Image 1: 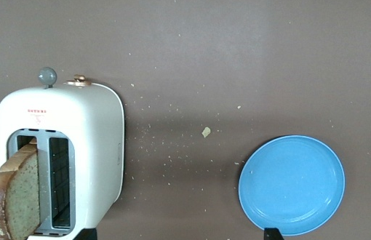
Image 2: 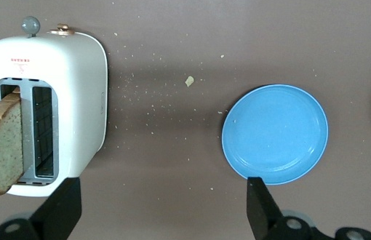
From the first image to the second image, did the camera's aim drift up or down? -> down
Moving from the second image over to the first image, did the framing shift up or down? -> up
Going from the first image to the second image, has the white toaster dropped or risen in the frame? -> risen
